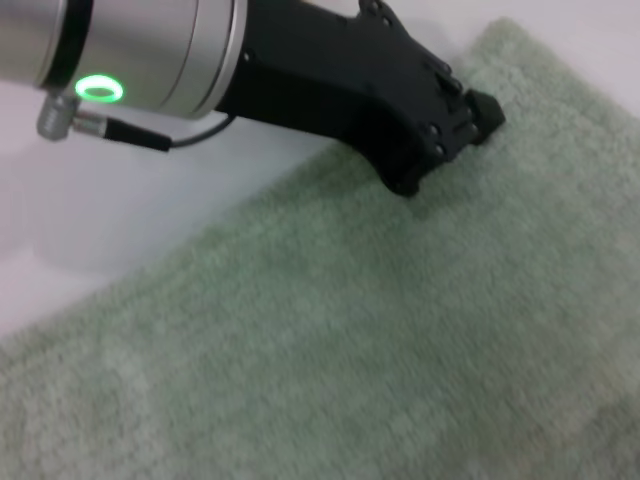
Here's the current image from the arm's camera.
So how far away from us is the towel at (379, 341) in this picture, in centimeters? The towel at (379, 341) appears at a camera distance of 24 centimeters.
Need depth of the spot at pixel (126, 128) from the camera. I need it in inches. The range from the camera to the spot at pixel (126, 128) is 9 inches.
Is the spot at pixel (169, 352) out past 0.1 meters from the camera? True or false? true
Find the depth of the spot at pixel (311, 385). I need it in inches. Looking through the camera, the spot at pixel (311, 385) is about 9 inches away.
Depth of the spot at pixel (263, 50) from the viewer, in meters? Measured from the camera, the spot at pixel (263, 50) is 0.19 meters away.
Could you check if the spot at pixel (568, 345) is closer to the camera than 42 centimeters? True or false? true
